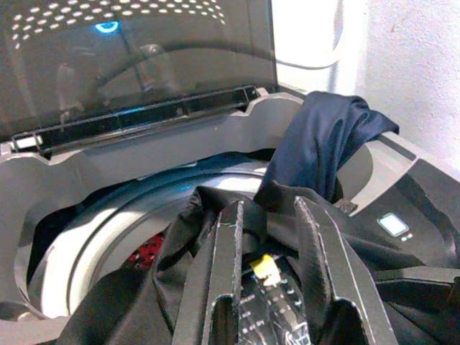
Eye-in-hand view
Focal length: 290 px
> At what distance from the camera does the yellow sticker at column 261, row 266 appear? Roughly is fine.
The yellow sticker at column 261, row 266 appears at a camera distance of 0.21 m.
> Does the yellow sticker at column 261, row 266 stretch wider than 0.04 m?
no
